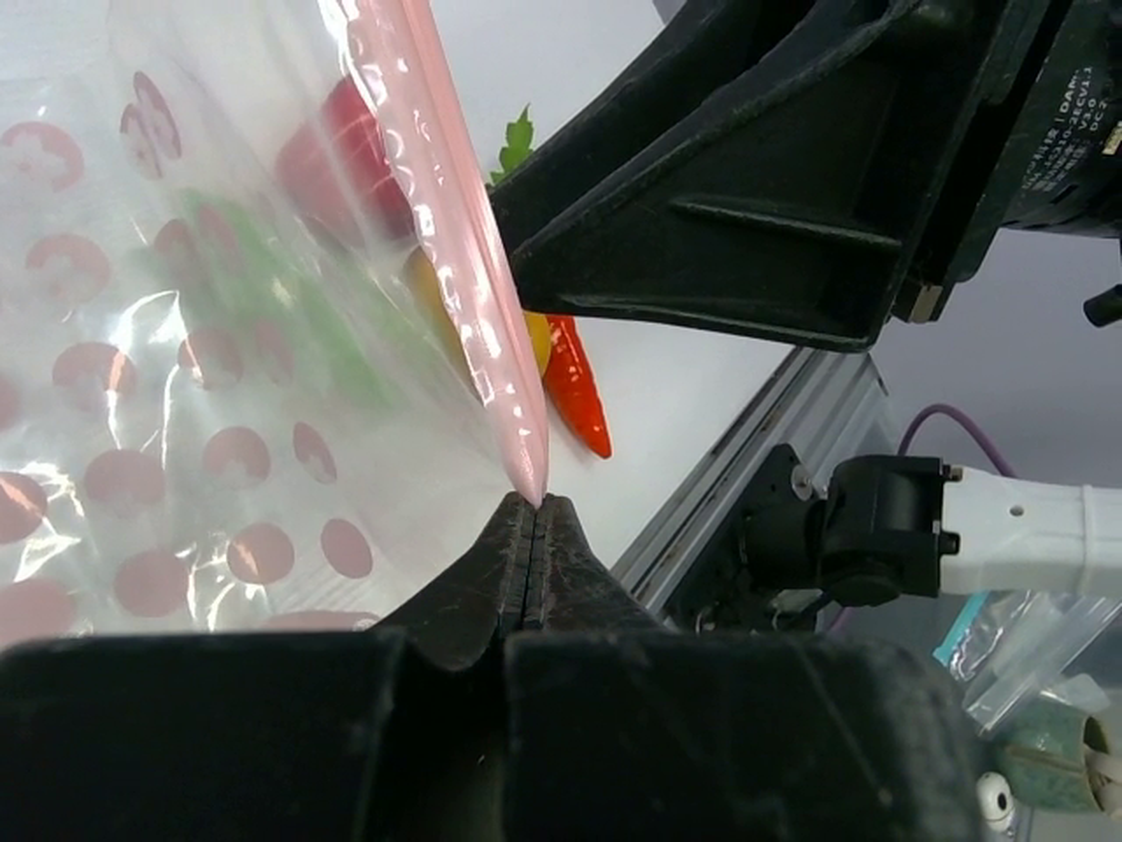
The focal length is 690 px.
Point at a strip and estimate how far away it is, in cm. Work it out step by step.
Position in the image: (474, 246)
Edges: (430, 255), (499, 235)
Apparent size = √((499 − 430)² + (255 − 235)²) = 72 px
Real size ≈ 1.3 cm
Depth = focal length × real size ÷ apparent size = 690 × 1.3 ÷ 72 = 12.5 cm
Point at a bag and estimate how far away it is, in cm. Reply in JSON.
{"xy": [158, 351], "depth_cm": 28.7}
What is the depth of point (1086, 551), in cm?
35.8
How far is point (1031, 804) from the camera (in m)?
0.65
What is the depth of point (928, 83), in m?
0.13
